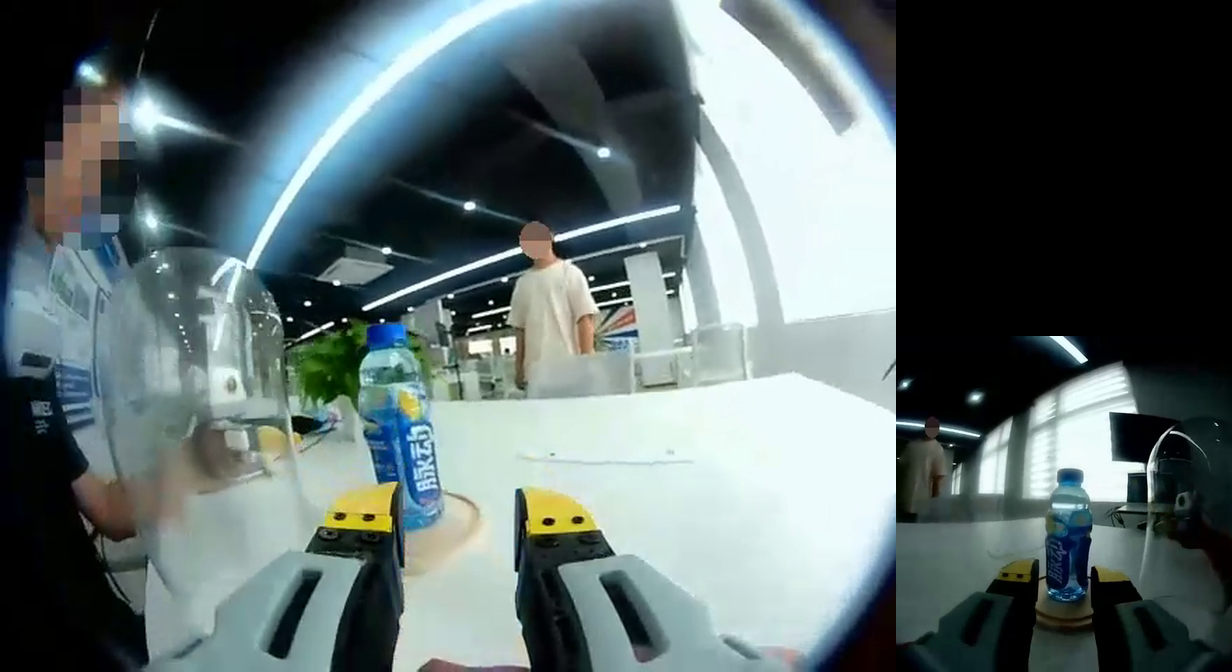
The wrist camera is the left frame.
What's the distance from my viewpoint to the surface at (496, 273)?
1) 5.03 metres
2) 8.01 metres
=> 1
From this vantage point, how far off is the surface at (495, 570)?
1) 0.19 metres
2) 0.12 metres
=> 1
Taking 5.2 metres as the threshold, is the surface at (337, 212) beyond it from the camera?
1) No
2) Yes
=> 1
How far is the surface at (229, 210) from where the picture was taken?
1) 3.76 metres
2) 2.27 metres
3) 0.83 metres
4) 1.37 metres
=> 2
